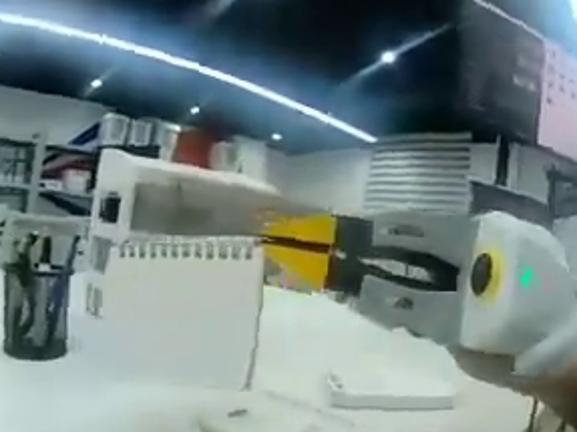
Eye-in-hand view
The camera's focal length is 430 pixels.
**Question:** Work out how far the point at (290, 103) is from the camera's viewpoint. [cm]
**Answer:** 497.7 cm.

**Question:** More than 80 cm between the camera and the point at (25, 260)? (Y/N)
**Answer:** N.

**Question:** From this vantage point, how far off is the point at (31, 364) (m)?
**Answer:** 0.361 m.

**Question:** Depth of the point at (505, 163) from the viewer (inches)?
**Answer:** 44.0 in.

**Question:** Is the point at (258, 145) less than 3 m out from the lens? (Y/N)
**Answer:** N.

